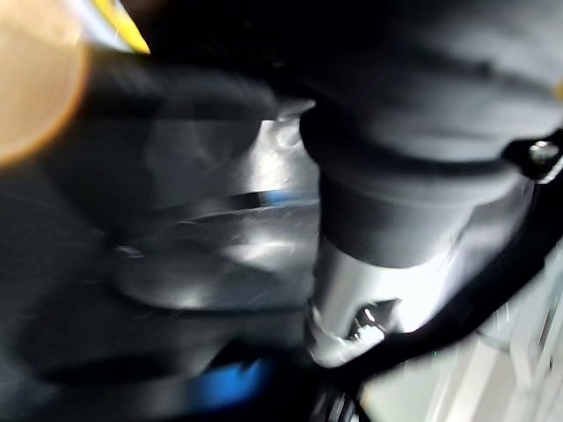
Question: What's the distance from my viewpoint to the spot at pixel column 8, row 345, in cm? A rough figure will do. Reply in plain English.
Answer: The spot at pixel column 8, row 345 has a depth from the camera of 21 cm.

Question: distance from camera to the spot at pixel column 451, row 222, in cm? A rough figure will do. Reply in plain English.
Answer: Looking through the camera, the spot at pixel column 451, row 222 is about 8 cm away.

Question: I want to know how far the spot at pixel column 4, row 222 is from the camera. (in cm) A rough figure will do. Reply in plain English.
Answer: In camera coordinates, the spot at pixel column 4, row 222 has a depth of 15 cm.

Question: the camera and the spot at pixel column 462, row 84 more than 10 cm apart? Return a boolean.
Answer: False

